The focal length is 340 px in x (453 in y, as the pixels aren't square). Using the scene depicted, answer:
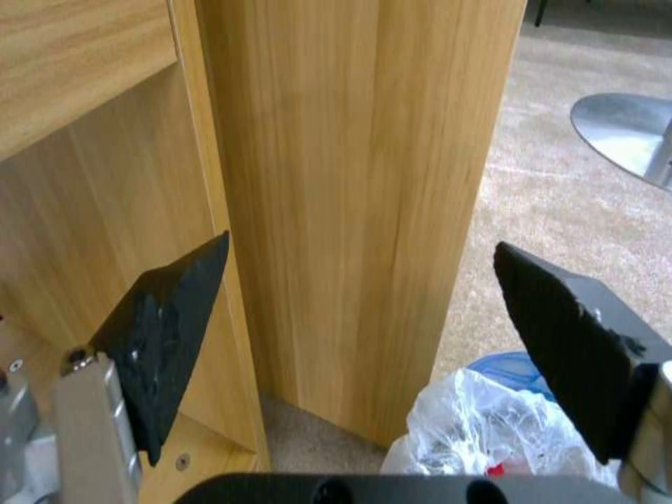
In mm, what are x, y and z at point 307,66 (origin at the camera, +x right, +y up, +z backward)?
(-21, 110, -266)

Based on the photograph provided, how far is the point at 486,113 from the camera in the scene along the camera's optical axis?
0.235 meters

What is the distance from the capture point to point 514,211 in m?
0.830

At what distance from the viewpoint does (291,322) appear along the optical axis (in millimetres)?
419

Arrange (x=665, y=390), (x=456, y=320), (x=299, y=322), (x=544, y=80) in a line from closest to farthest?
(x=665, y=390) < (x=299, y=322) < (x=456, y=320) < (x=544, y=80)

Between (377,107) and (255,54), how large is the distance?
106 millimetres

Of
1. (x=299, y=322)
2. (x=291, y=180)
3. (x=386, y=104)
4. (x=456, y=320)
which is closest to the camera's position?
(x=386, y=104)

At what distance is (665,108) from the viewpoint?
110.3 cm

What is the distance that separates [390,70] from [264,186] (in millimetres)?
153

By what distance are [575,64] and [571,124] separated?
491 millimetres

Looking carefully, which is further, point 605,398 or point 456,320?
point 456,320

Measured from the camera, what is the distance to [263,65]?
27.8 centimetres

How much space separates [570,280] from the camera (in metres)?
0.094

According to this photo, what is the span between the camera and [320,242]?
1.133 ft

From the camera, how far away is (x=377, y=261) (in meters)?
0.330

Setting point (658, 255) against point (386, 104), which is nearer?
point (386, 104)

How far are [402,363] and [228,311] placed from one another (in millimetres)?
200

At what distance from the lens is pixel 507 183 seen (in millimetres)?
902

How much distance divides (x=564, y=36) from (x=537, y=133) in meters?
0.926

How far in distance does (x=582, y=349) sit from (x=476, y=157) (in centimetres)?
18.5

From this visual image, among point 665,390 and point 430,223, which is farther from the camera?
point 430,223

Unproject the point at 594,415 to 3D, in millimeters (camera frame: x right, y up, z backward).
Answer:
(64, -30, -83)

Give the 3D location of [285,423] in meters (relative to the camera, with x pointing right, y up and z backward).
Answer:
(-0.070, -0.180, -0.482)
